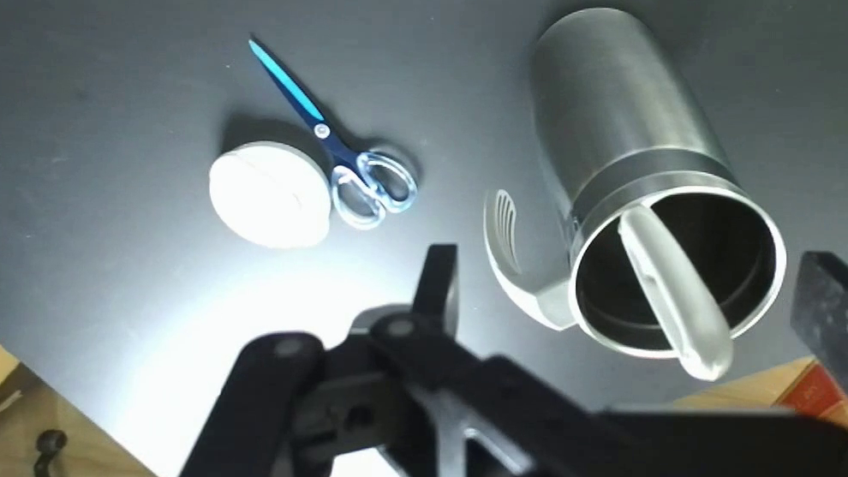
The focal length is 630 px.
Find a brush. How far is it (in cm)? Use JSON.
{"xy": [679, 294], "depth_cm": 18.0}
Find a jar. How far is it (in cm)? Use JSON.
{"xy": [630, 110], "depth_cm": 28.6}
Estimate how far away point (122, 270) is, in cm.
52.5
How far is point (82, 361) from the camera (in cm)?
57.7
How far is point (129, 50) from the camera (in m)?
0.431
